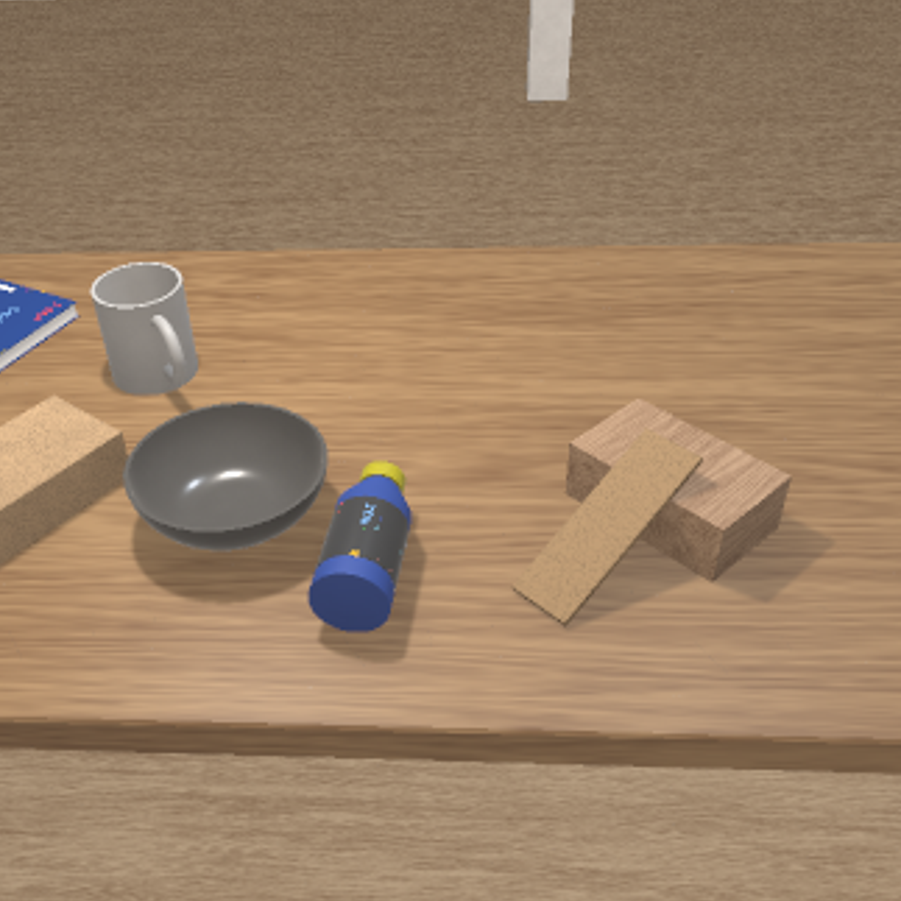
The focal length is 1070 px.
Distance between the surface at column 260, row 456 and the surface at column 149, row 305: 14.8 centimetres
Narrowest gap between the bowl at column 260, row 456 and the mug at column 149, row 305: 6.0 centimetres
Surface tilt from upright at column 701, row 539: 0°
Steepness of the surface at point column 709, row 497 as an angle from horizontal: 0°
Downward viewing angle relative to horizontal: 38°
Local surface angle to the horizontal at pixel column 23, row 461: 0°
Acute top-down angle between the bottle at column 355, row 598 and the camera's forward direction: 8°
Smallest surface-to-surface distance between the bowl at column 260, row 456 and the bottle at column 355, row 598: 1.3 centimetres
